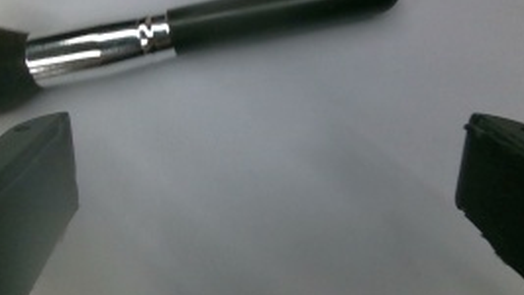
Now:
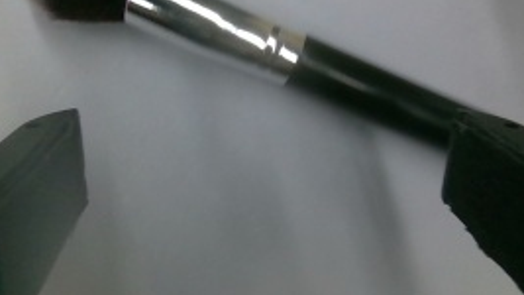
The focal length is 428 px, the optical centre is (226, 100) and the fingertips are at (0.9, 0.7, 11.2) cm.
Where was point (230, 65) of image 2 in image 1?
[132, 68]
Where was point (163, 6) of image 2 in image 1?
[55, 55]
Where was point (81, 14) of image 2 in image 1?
[8, 102]
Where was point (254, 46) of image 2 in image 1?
[131, 38]
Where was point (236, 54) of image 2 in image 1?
[128, 56]
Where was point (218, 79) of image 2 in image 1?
[137, 89]
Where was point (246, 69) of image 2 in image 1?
[143, 62]
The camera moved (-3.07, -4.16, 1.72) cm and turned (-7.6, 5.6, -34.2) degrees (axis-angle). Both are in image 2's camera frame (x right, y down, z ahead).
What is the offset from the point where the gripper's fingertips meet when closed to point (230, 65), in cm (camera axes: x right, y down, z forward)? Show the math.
Same point in image 1: (132, 68)
Lens distortion: small
Corrected for the turn = (132, 68) rotated by (7.6, -5.6, 34.2) degrees = (140, -51)
Parallax in y = -51 - 65 = -116 px
Pixels from centre = -51 - 100 = -151 px
Depth = (focal length * move down - pixels from centre * move ahead) / parallax = (428 * (-4.16) - (-151) * 1.72) / (-116) = (-1780.48 - (-259.72)) / (-116) = -1520.76 / (-116) = 13.1 cm
Right of the camera = (x - centre x) * depth / focal length = (230 - 226) * 13.1 / 428 = 0.1 cm
Down from the camera = (y - centre y) * depth / focal length = (65 - 100) * 13.1 / 428 = -1.1 cm
From the fingertips = (right, down, depth) - fingertips = (0.1, -1.1, 13.1) - (0.9, 0.7, 11.2) = (-0.8, -1.8, 1.9) cm
Between the fingers? no
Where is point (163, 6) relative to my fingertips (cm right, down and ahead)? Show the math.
Same point in image 1: (55, 55)
Lens distortion: small
Corrected for the turn = (55, 55) rotated by (7.6, -5.6, 34.2) degrees = (77, -113)
Parallax in y = -113 - 6 = -119 px
Pixels from centre = -113 - 100 = -213 px
Depth = (focal length * move down - pixels from centre * move ahead) / parallax = (428 * (-4.16) - (-213) * 1.72) / (-119) = (-1780.48 - (-366.36)) / (-119) = -1414.12 / (-119) = 11.9 cm
Right of the camera = (x - centre x) * depth / focal length = (163 - 226) * 11.9 / 428 = -1.8 cm
Down from the camera = (y - centre y) * depth / focal length = (6 - 100) * 11.9 / 428 = -2.6 cm
From the fingertips = (right, down, depth) - fingertips = (-1.8, -2.6, 11.9) - (0.9, 0.7, 11.2) = (-2.7, -3.3, 0.7) cm
Between the fingers? no
